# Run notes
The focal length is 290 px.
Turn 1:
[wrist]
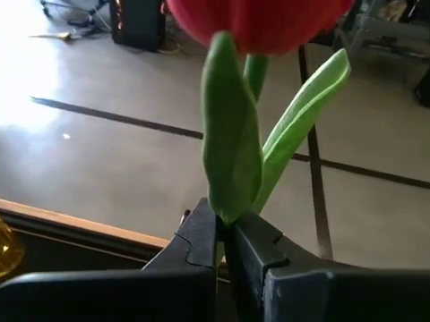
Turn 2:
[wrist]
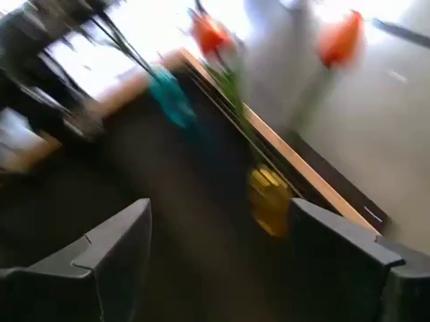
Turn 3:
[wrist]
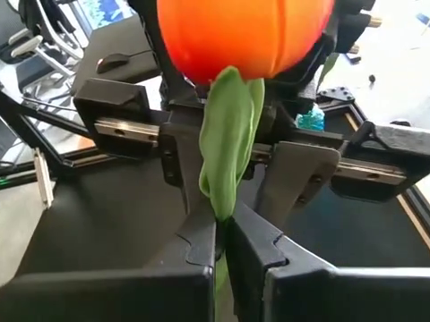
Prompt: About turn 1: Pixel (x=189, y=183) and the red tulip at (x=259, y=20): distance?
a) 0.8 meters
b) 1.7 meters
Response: b)

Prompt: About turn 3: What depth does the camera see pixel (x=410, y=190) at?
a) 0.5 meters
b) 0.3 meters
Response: a)

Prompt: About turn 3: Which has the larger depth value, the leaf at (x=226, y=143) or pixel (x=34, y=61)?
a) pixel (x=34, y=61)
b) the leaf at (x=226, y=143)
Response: a)

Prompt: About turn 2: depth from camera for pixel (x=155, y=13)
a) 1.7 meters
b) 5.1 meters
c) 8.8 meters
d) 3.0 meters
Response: d)

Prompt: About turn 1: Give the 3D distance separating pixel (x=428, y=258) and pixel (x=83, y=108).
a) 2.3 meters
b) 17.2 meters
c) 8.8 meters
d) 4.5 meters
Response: a)

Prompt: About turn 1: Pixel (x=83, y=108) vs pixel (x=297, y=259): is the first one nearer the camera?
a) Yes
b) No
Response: b)

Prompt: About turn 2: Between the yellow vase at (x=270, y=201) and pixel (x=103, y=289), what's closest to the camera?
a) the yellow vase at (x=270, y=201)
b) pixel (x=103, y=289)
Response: b)

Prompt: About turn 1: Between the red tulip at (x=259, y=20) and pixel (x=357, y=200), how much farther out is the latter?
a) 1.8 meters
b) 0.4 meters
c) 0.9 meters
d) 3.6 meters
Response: a)

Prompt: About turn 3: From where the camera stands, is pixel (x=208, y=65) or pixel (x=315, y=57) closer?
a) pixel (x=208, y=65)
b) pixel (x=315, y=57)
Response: a)

